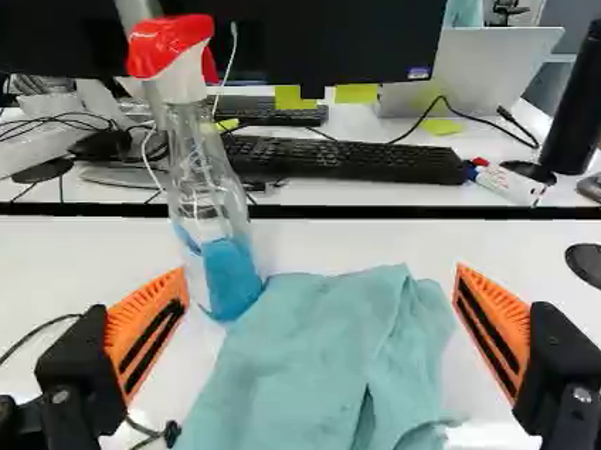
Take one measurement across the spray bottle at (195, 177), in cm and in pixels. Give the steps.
Actual span: about 25.9 cm
Edges: (165, 18), (222, 320)
Apparent span = sqrt((222 - 165)^2 + (320 - 18)^2) = 307 px
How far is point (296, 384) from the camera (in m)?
0.26
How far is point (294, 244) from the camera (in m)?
0.44
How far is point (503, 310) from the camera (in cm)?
13.7
